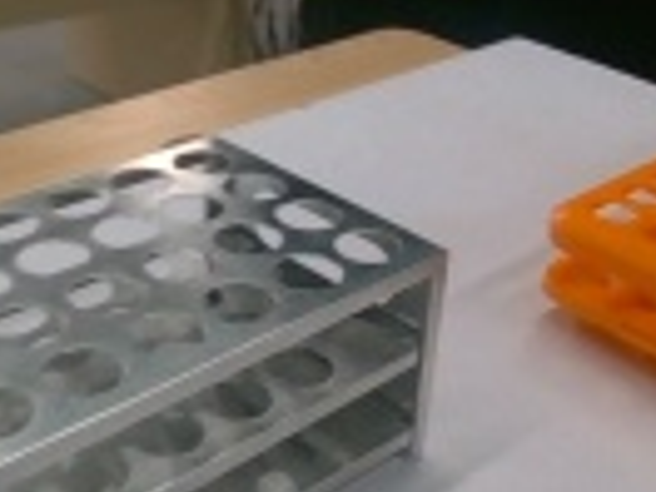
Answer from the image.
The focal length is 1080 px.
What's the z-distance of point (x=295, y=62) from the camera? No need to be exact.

Somewhere near 71 cm.

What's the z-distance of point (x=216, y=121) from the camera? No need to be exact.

Somewhere near 62 cm.

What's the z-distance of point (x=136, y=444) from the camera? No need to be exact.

Somewhere near 26 cm.

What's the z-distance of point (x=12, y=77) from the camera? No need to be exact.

Somewhere near 248 cm.

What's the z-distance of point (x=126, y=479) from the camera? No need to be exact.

Somewhere near 26 cm.

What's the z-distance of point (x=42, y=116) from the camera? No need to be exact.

Somewhere near 229 cm.

